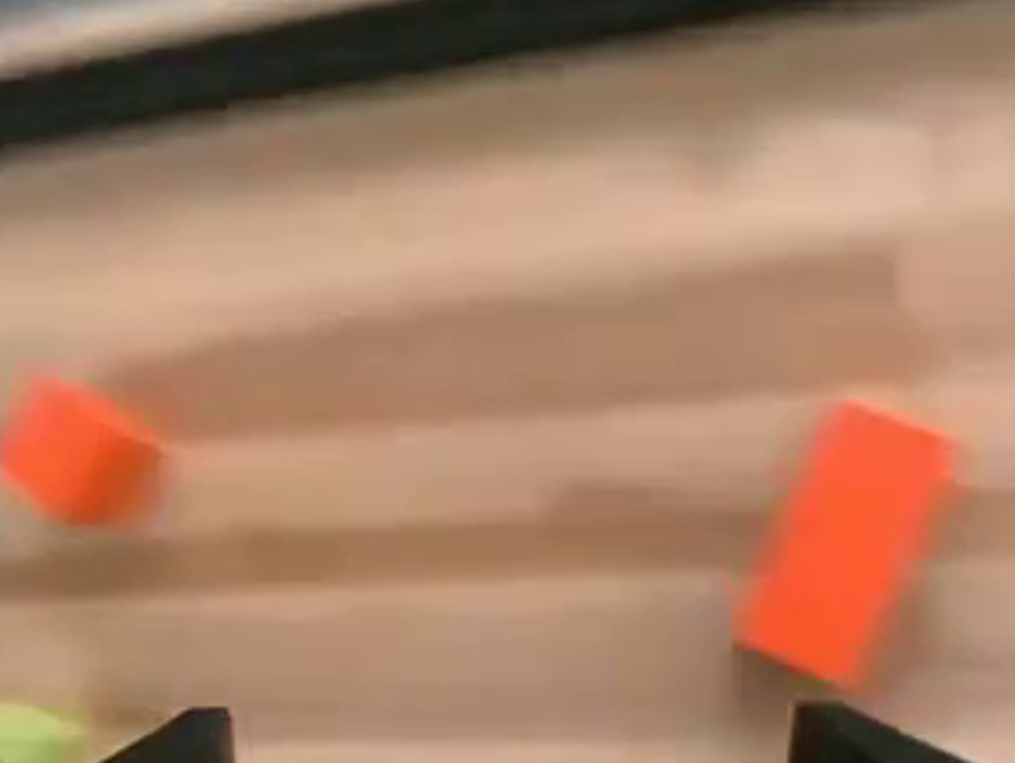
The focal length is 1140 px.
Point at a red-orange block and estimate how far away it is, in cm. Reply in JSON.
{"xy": [841, 554], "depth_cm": 25.9}
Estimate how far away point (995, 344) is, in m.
0.278
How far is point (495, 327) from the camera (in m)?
0.312
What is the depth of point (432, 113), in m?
0.319
